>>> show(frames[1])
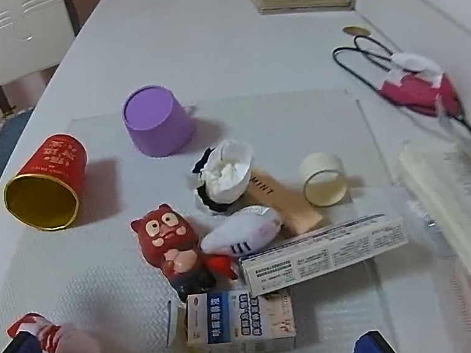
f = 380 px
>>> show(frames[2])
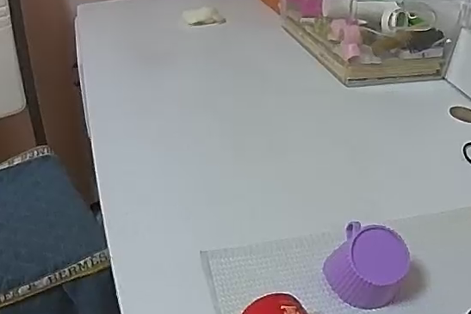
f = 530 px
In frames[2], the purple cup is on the right.
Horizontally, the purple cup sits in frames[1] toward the left.
